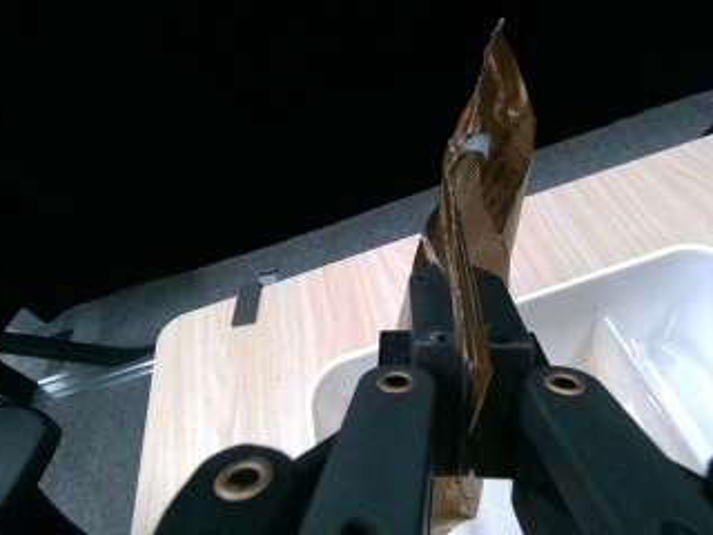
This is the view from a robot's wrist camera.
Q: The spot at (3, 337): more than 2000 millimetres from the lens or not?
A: no
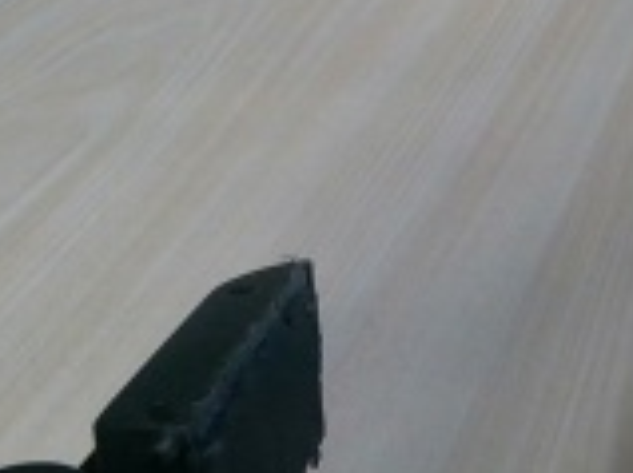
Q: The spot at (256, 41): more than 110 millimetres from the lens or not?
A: yes
